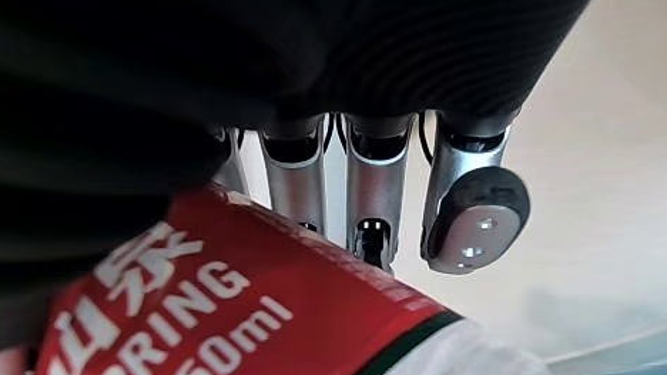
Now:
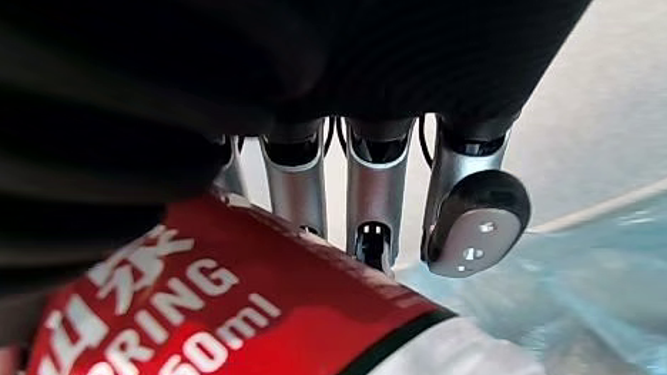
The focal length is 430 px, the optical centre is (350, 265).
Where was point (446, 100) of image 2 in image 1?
on the gripper
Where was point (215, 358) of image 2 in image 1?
moved
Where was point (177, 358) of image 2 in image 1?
moved
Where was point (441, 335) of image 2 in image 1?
on the gripper
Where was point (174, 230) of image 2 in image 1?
on the gripper
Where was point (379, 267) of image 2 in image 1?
on the gripper
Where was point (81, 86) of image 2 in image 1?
on the gripper
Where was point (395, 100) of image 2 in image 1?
on the gripper
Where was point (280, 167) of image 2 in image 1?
on the gripper
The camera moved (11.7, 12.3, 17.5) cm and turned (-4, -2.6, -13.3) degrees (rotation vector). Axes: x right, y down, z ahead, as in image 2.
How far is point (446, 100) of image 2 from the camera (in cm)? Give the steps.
In image 1: it moves with the camera, so can't triangulate
Depth ≈ 7.2 cm
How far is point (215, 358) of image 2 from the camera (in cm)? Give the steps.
In image 1: it moved, so can't triangulate
Depth ≈ 6.3 cm
